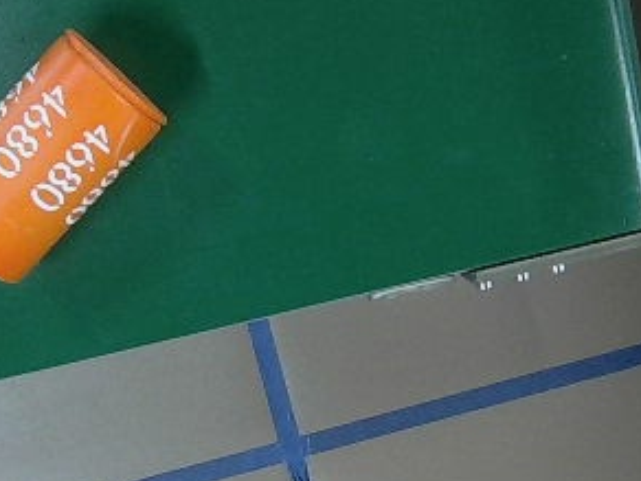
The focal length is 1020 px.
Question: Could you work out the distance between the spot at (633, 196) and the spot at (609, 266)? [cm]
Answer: 8.2

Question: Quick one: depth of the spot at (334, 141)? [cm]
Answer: 38.6

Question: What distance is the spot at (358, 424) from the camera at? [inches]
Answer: 18.6

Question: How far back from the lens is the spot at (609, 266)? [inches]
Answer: 18.6

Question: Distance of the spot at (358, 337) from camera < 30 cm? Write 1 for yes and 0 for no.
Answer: 0

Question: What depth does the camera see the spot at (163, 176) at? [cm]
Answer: 38.4

